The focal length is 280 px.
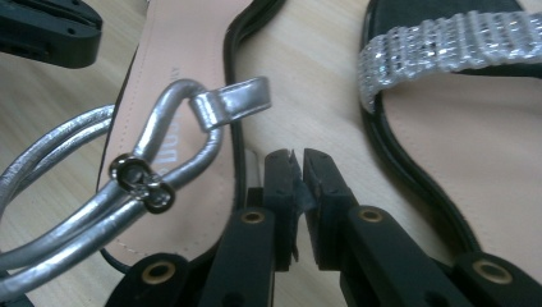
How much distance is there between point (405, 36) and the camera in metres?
0.12

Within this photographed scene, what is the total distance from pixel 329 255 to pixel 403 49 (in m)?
0.09

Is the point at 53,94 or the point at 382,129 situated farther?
the point at 53,94

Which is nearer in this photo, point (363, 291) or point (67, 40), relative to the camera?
point (363, 291)

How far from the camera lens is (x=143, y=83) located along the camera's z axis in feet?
0.39

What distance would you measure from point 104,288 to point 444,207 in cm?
16.2

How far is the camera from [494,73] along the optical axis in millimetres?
130

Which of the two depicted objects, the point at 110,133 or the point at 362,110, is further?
the point at 362,110

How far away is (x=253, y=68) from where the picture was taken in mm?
160

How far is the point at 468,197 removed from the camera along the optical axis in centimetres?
12.6

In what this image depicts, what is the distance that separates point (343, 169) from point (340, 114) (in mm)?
29

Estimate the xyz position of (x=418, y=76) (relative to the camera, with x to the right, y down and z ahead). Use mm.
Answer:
(58, -30, 108)

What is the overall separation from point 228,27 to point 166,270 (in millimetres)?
121

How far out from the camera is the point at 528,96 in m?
0.13

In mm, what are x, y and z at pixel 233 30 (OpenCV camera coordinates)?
(-19, -62, 139)

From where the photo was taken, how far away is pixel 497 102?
135 mm

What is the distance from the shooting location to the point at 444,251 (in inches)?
4.81

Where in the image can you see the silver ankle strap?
[193, 122]
